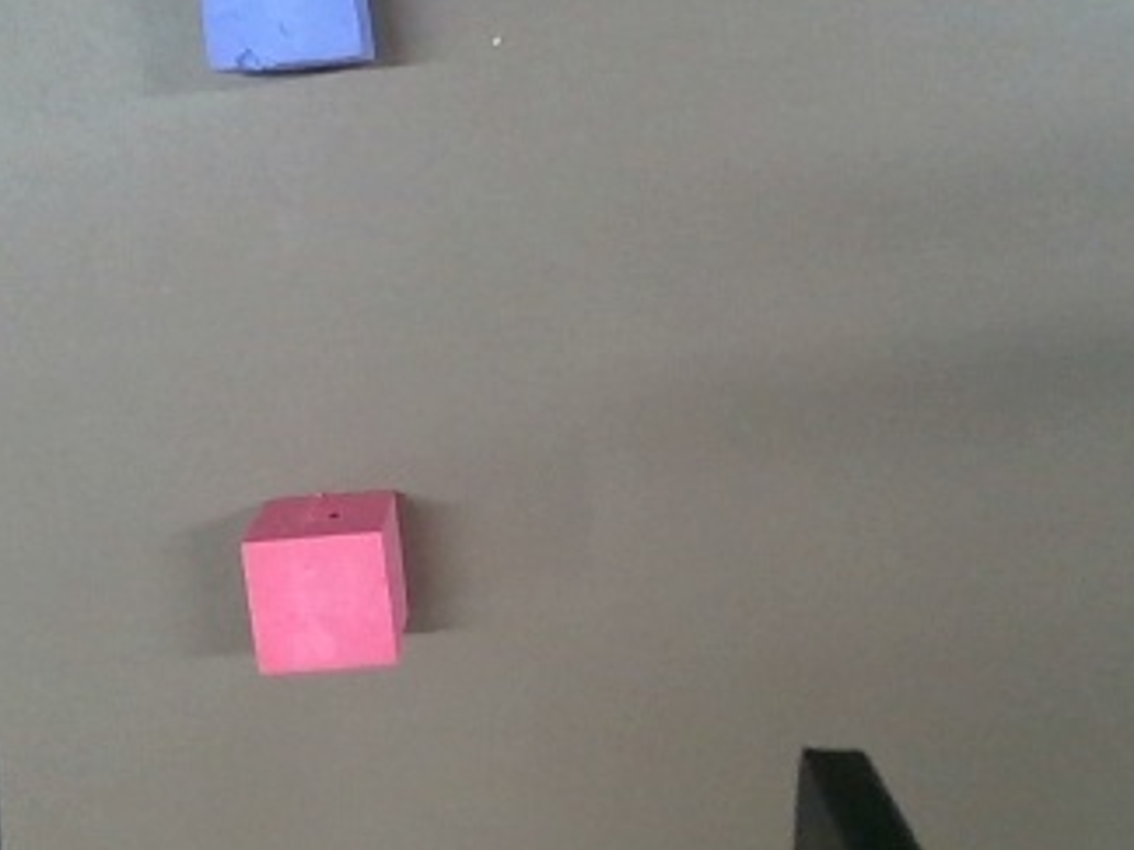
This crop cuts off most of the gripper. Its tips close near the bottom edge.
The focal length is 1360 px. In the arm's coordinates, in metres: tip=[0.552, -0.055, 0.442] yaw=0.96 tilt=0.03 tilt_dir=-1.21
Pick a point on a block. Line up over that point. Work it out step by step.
Block: pixel (320, 557)
Where the gripper would land: (477, 340)
Offset right in the picture ≈ -0.066 m
Offset up in the picture ≈ -0.083 m
Picture right, in the arm's axes = (cos(yaw), sin(yaw)) = (cos(0.96), sin(0.96)) = (0.574, 0.819)
Picture up, in the arm's axes = (-sin(yaw), cos(yaw)) = (-0.819, 0.574)
Move = offset right × picture right + offset up × picture up = -0.066 × (0.574, 0.819) + (-0.083) × (-0.819, 0.574) = (0.030, -0.102) m
Goal = tip + move = (0.552, -0.055) + (0.030, -0.102) = (0.582, -0.157) m
Length of the move = √(0.030² + (-0.102)²) = 0.106 m
Lined up before the move (within 0.02 m)? 0.106 ≥ 0.02, so no
